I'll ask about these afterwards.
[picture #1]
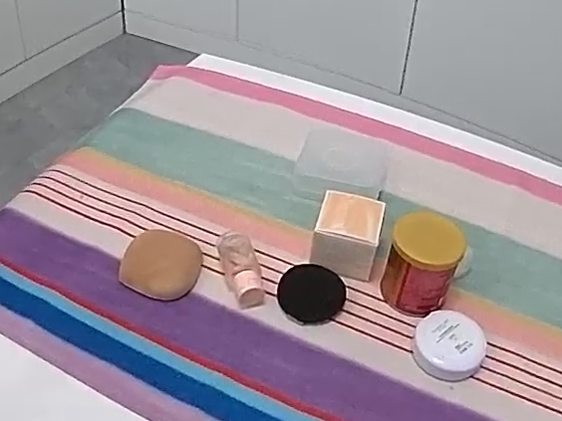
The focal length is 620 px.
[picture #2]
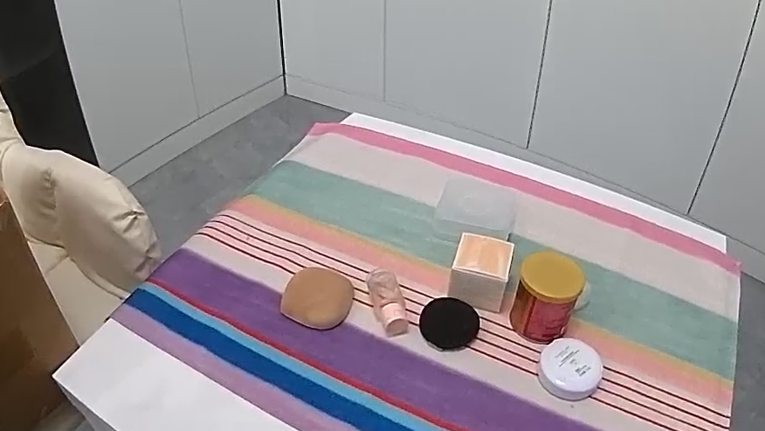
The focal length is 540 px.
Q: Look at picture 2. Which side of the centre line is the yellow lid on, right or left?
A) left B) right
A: B
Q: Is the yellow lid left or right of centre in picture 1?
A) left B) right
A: B
